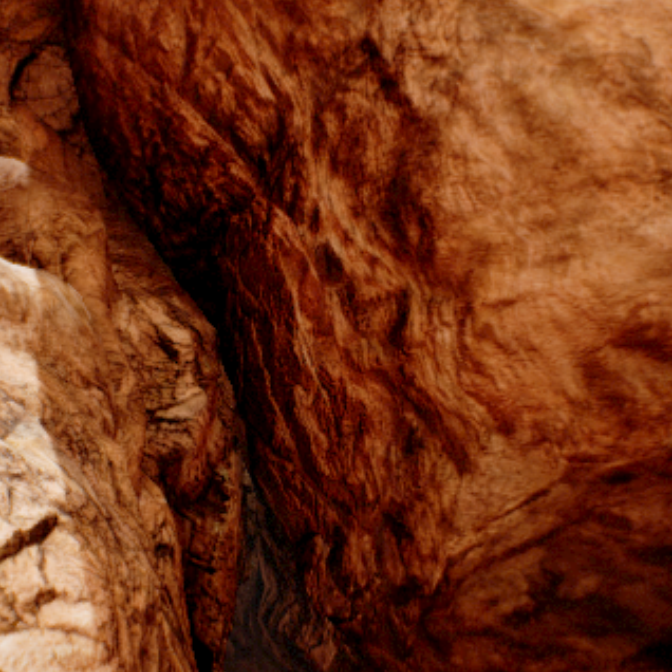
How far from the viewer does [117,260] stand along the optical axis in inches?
646

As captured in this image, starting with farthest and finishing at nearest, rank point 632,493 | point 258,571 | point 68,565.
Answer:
point 258,571 → point 632,493 → point 68,565

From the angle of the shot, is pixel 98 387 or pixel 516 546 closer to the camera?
pixel 98 387

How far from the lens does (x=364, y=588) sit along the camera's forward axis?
48.8ft

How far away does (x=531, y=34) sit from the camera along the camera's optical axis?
35.5 feet

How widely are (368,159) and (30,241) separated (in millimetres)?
6535

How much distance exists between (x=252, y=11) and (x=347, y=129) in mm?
3249

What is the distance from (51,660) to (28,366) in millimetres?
5172

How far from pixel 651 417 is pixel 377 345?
5.07 metres

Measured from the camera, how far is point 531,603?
12.5 metres

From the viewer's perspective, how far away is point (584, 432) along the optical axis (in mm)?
11937

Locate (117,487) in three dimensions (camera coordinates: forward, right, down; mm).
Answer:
(8775, -2911, 2020)

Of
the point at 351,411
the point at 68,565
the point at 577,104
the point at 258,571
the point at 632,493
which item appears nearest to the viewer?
the point at 68,565

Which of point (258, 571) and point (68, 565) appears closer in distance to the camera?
point (68, 565)

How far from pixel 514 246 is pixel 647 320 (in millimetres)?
2436

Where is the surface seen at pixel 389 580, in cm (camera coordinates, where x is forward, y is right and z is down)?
(1414, 112, 521)

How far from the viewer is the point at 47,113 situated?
711 inches

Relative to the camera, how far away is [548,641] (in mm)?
12581

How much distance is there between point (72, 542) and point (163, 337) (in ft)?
29.5

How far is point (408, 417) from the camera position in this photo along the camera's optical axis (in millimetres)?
13278

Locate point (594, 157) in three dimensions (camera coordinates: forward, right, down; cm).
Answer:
(1096, 406, -278)

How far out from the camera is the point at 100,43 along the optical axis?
17.2 metres

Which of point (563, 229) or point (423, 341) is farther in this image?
point (423, 341)
